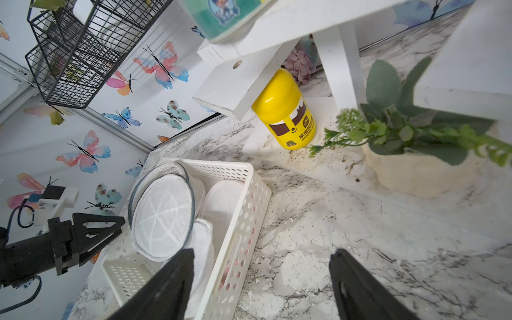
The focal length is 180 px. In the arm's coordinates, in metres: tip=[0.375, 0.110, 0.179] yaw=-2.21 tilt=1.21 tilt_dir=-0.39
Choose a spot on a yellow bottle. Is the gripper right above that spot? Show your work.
Yellow bottle: pixel (280, 107)
Spot straight below the gripper: (338, 288)
Error right in the picture ≈ -0.001 m
Error up in the picture ≈ 0.182 m
Picture right, in the arm's axes = (cos(yaw), sin(yaw)) = (cos(-2.21), sin(-2.21)) = (-0.597, -0.803)
Picture up, in the arm's axes = (-sin(yaw), cos(yaw)) = (0.803, -0.597)
Move = error right · picture right + error up · picture up = -0.001 · (-0.597, -0.803) + 0.182 · (0.803, -0.597) = (0.147, -0.108) m
Target = tip + move = (0.375, 0.110) + (0.147, -0.108) = (0.522, 0.002) m
Length of the move = √(0.147² + (-0.108)²) = 0.182 m
Lined up (within 0.02 m)? 0.182 ≥ 0.02, so no
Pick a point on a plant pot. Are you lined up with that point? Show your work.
Plant pot: pixel (413, 174)
Spot straight below the gripper: (338, 288)
Error right in the picture ≈ 0.102 m
Error up in the picture ≈ 0.074 m
Picture right, in the arm's axes = (cos(yaw), sin(yaw)) = (cos(-2.21), sin(-2.21)) = (-0.597, -0.803)
Picture up, in the arm's axes = (-sin(yaw), cos(yaw)) = (0.803, -0.597)
Move = error right · picture right + error up · picture up = 0.102 · (-0.597, -0.803) + 0.074 · (0.803, -0.597) = (-0.001, -0.126) m
Target = tip + move = (0.375, 0.110) + (-0.001, -0.126) = (0.374, -0.016) m
Length of the move = √((-0.001)² + (-0.126)²) = 0.126 m
Lined up (within 0.02 m)? 0.126 ≥ 0.02, so no
